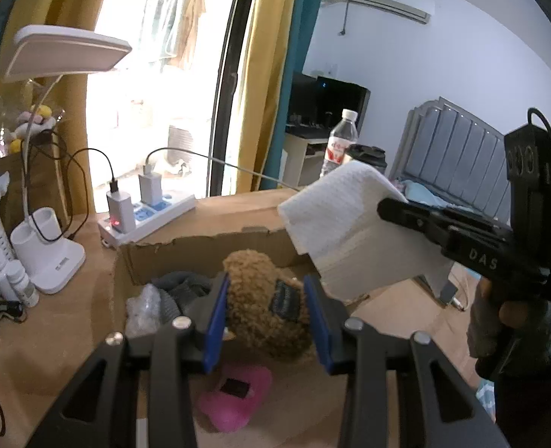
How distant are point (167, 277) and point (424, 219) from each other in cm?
25.9

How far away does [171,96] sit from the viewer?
1.326m

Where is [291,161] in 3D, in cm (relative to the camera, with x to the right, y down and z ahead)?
(9.5, -36.1, 132.0)

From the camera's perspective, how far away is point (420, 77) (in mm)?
1458

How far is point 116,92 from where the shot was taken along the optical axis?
120.8cm

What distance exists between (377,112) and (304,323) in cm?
218.2

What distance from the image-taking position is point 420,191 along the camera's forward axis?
150.6 centimetres

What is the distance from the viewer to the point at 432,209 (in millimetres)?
152

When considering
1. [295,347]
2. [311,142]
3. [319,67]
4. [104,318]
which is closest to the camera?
[295,347]

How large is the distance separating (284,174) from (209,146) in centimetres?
47.4

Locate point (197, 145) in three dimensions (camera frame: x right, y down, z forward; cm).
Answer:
(-57.2, -58.4, 158.4)

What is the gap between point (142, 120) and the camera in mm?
1442

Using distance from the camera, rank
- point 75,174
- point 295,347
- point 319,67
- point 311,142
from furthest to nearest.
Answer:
point 319,67 → point 311,142 → point 75,174 → point 295,347

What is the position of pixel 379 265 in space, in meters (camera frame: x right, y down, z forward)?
(0.087, 0.035, 0.178)

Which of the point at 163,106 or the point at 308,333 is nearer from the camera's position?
the point at 308,333

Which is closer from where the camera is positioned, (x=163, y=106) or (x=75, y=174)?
(x=75, y=174)

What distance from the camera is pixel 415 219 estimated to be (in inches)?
5.92

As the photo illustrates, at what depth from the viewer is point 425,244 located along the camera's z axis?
16.1cm

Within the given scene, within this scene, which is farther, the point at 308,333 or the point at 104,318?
the point at 104,318

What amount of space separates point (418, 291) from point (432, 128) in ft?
6.486

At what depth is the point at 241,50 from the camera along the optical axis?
3.009ft

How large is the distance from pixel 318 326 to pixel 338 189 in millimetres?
110

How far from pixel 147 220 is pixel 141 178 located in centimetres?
7.9
